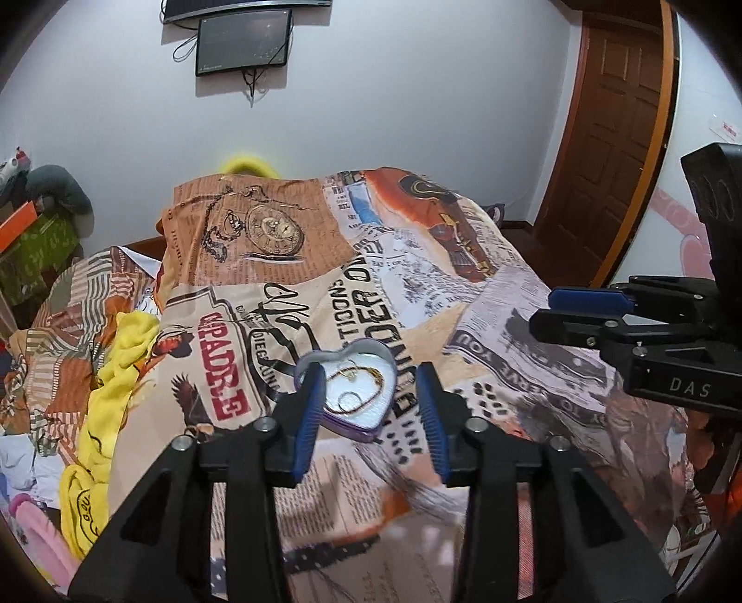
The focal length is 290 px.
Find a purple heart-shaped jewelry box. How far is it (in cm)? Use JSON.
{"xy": [354, 387], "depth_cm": 26.1}
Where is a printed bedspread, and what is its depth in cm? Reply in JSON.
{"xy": [487, 297], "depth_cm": 39.0}
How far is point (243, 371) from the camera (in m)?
0.27
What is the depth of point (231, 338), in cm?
29.7
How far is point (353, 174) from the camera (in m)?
0.78
